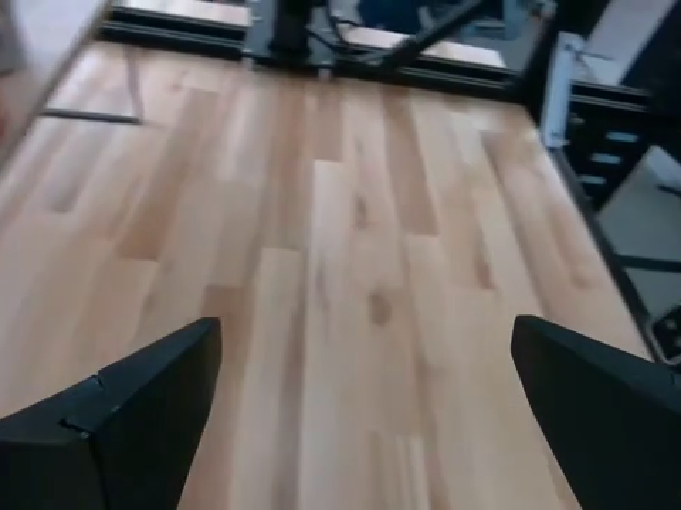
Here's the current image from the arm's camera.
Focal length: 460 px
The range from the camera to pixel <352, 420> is 33.4 cm.
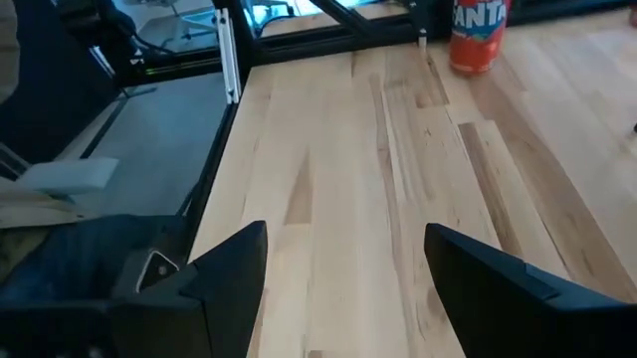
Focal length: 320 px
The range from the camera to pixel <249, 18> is 56.8 cm.
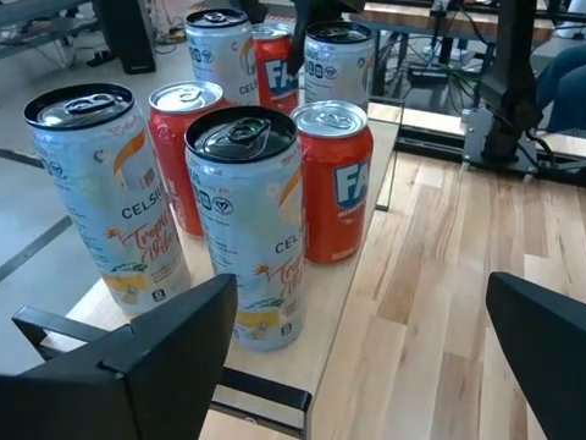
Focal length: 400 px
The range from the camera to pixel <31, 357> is 142.6 cm.
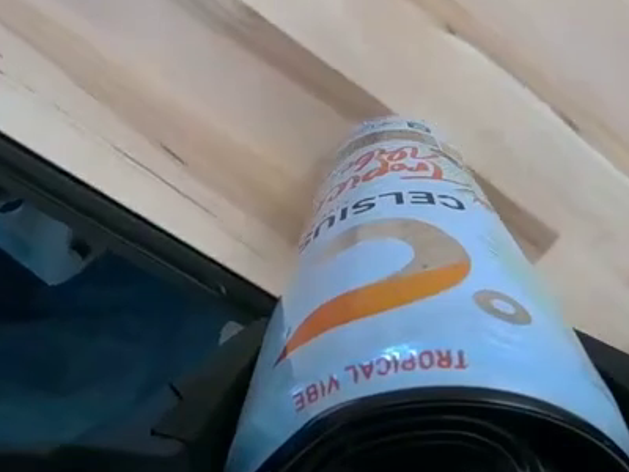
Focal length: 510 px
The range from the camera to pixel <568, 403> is 5.8 cm.
